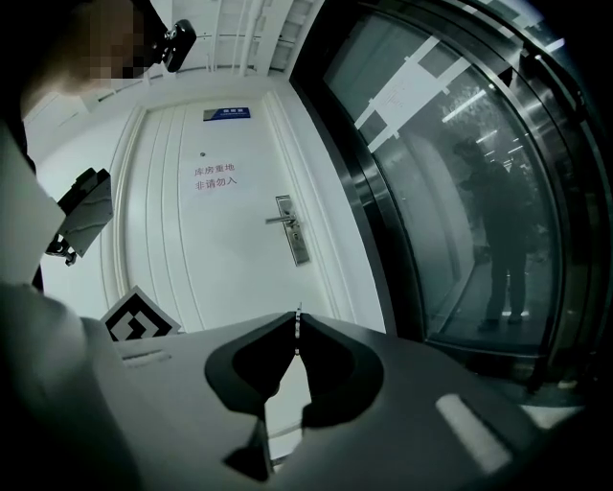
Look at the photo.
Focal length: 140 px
What depth does the camera see pixel [364, 187] at, in centimeters?
74.2

Please estimate how far pixel [364, 187] lies from pixel [192, 275]. [centimeters]
91.1

Check whether the distance from the camera to pixel [424, 141] is below 20 cm. Return a boolean.
False

depth from camera for pixel [213, 142]
[centimeters]
58.6

